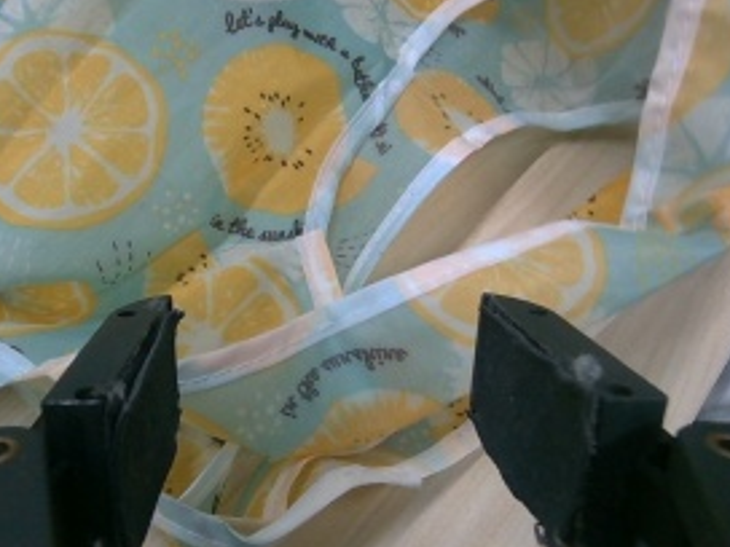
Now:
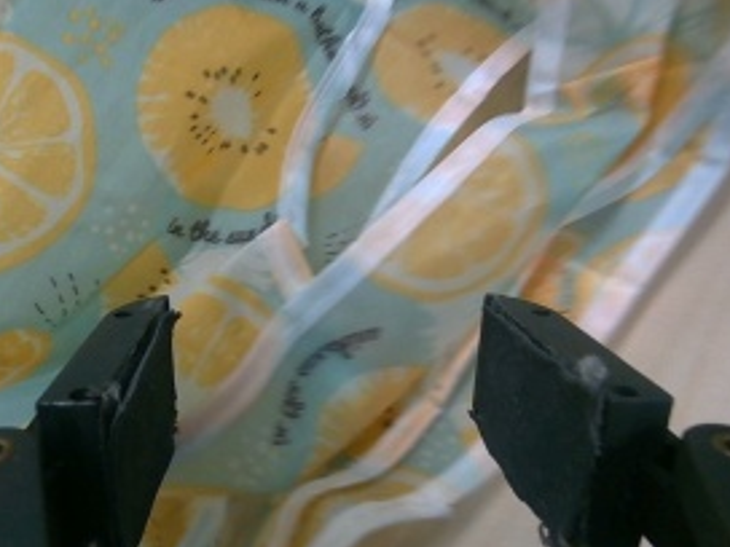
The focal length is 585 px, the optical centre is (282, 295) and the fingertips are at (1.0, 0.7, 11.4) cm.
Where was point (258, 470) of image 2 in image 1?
[261, 428]
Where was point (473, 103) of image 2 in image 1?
[474, 146]
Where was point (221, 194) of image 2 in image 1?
[258, 197]
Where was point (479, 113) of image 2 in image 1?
[476, 155]
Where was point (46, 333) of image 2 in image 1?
[95, 294]
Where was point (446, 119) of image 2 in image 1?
[451, 153]
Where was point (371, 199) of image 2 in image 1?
[381, 213]
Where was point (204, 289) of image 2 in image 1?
[243, 265]
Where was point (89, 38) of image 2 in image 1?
[172, 55]
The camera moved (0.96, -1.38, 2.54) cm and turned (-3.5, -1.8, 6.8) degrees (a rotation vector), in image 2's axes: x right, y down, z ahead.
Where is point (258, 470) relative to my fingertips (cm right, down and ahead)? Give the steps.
In image 1: (261, 428)
Lens distortion: small
Corrected for the turn = (261, 428) rotated by (3.5, 1.8, -6.8) degrees = (293, 391)
Disparity in y = 391 - 470 = -79 px
Pixels from centre = 391 - 295 = 96 px
Depth = (focal length * move down - pixels from centre * move ahead) / disparity = (585 * (-1.38) - 96 * 2.54) / (-79) = (-807.3 - 243.84) / (-79) = -1051.14 / (-79) = 13.3 cm
Right of the camera = (x - centre x) * depth / focal length = (258 - 282) * 13.3 / 585 = -0.5 cm
Down from the camera = (y - centre y) * depth / focal length = (470 - 295) * 13.3 / 585 = 4.0 cm
Offset = (right, down, depth) - fingertips = (-0.5, 4.0, 13.3) - (1.0, 0.7, 11.4) = (-1.5, 3.3, 1.9) cm
Would closing now pinch that exact spot? no
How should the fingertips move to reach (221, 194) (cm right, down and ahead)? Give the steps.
In image 1: (258, 197)
Lens distortion: small
Corrected for the turn = (258, 197) rotated by (3.5, 1.8, -6.8) degrees = (262, 163)
Disparity in x = 262 - 221 = 41 px
Pixels from centre = 262 - 282 = -20 px
Depth = (focal length * move right - pixels from centre * move ahead) / disparity = (585 * 0.96 - (-20) * 2.54) / 41 = (561.6 - (-50.8)) / 41 = 612.4 / 41 = 14.9 cm
Right of the camera = (x - centre x) * depth / focal length = (221 - 282) * 14.9 / 585 = -1.6 cm
Down from the camera = (y - centre y) * depth / focal length = (194 - 295) * 14.9 / 585 = -2.6 cm
Offset = (right, down, depth) - fingertips = (-1.6, -2.6, 14.9) - (1.0, 0.7, 11.4) = (-2.6, -3.3, 3.5) cm
Would closing now pinch that exact spot? no
